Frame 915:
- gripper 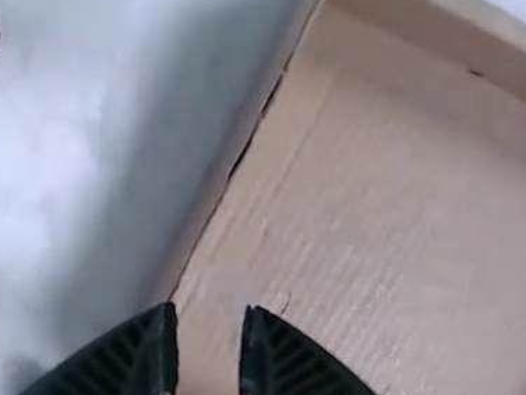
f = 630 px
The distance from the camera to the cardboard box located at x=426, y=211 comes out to 19.1cm.
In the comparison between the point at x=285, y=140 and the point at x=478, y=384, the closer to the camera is the point at x=285, y=140.
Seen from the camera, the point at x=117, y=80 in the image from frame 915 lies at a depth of 17.3cm.
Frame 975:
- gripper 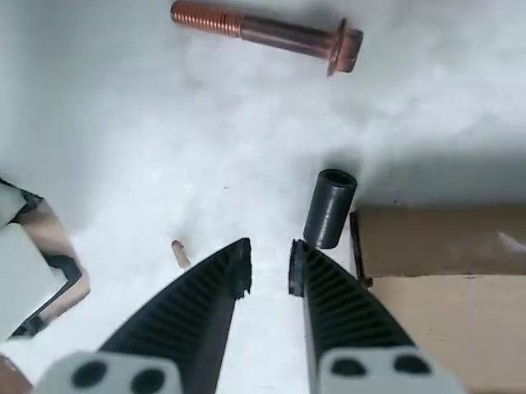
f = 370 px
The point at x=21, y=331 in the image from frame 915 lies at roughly 19.0cm from the camera.
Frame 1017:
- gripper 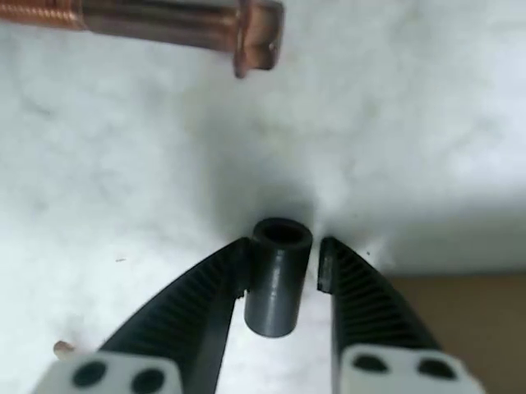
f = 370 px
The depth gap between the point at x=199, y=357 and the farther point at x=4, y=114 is 2.1cm.
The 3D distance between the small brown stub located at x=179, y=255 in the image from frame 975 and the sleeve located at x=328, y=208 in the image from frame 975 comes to 8.6cm.
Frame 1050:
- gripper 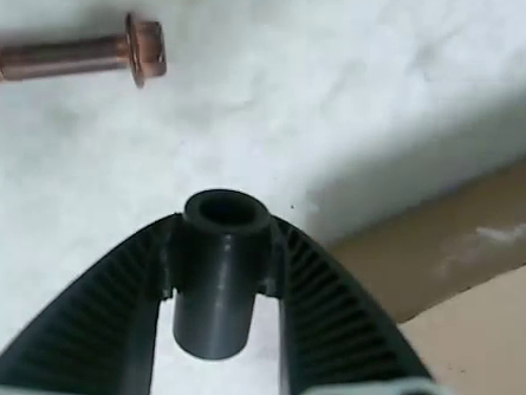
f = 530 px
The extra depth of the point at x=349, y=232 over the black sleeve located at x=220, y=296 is 7.2cm.
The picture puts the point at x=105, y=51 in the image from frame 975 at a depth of 15.4cm.
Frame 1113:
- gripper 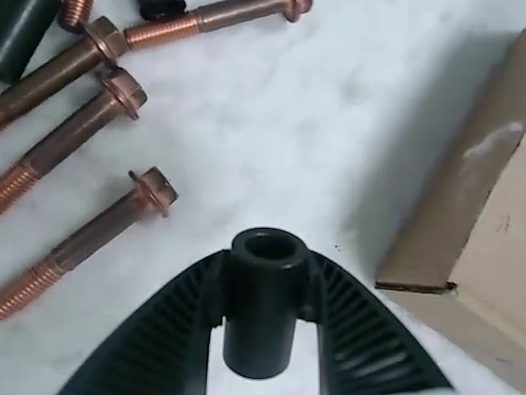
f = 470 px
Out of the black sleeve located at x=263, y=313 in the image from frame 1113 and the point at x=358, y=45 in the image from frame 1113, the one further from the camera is the point at x=358, y=45 in the image from frame 1113.
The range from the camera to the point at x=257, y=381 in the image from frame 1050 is 20.7cm.
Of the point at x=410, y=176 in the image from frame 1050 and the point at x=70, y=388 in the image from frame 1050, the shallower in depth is the point at x=70, y=388 in the image from frame 1050.
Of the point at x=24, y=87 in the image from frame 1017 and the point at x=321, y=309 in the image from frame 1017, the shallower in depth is the point at x=24, y=87 in the image from frame 1017.
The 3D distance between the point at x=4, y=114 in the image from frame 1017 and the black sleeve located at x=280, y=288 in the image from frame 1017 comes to 9.5cm.
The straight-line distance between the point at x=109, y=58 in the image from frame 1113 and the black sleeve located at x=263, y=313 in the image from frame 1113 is 11.1cm.
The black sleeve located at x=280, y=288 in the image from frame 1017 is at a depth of 11.5cm.
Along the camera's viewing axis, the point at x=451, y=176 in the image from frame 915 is 18.8cm out.
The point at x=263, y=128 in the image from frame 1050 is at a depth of 17.3cm.
